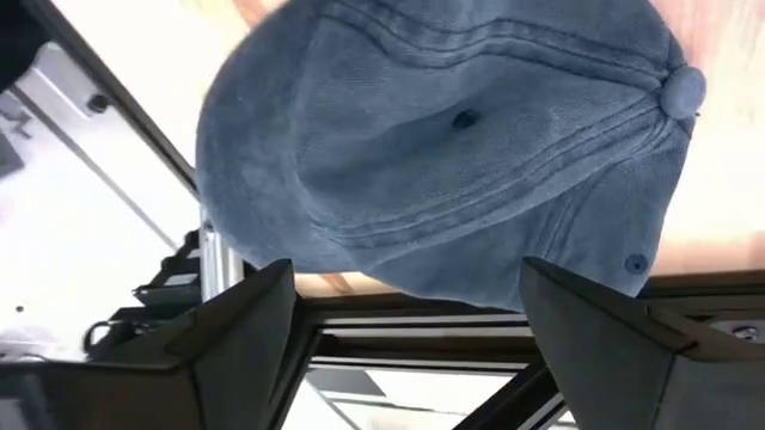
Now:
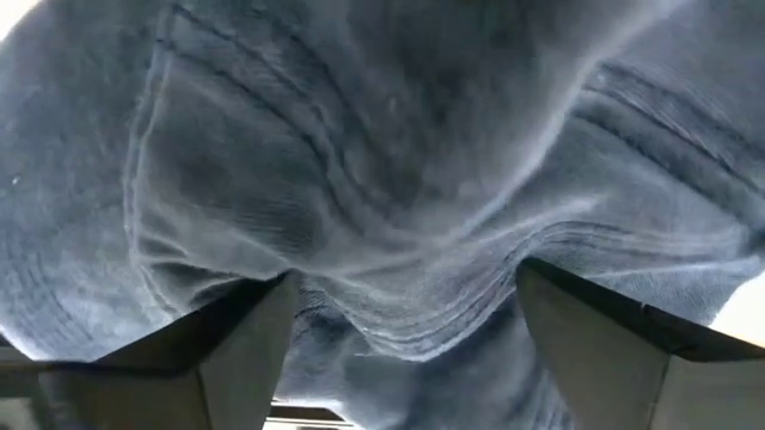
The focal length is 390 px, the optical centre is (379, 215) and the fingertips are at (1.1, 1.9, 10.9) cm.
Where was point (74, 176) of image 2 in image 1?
[271, 87]
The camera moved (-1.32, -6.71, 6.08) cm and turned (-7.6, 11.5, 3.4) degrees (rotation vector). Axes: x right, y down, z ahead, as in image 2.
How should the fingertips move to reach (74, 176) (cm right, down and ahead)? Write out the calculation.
Match in image 1: (271, 87)
Lens distortion: small
Corrected for the turn = (271, 87) rotated by (7.6, -11.5, -3.4) degrees = (161, 23)
Disparity in y = 23 - 176 = -153 px
Pixels from centre = 23 - 215 = -192 px
Depth = (focal length · move down - pixels from centre · move ahead) / disparity = (390 · (-6.71) - (-192) · 6.08) / (-153) = (-2616.9 - (-1167.36)) / (-153) = -1449.54 / (-153) = 9.5 cm
Right of the camera = (x - centre x) · depth / focal length = (74 - 379) · 9.5 / 390 = -7.4 cm
Down from the camera = (y - centre y) · depth / focal length = (176 - 215) · 9.5 / 390 = -0.9 cm
From the fingertips = (right, down, depth) - fingertips = (-7.4, -0.9, 9.5) - (1.1, 1.9, 10.9) = (-8.5, -2.8, -1.4) cm
Would the fingertips close on that exact spot? no
